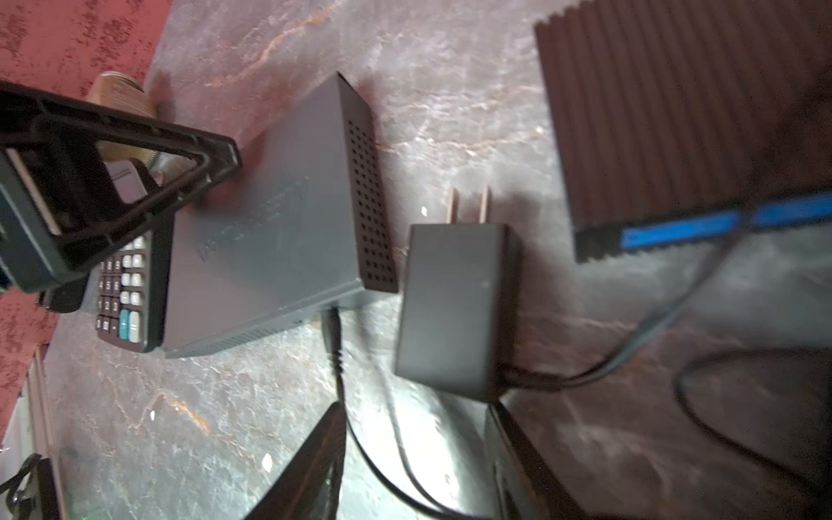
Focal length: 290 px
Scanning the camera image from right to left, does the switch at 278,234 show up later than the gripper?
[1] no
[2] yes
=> 2
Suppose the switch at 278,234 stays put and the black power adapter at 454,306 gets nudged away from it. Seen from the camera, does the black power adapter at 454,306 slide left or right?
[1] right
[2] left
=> 1
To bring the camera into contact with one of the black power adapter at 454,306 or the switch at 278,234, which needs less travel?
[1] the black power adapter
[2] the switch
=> 1
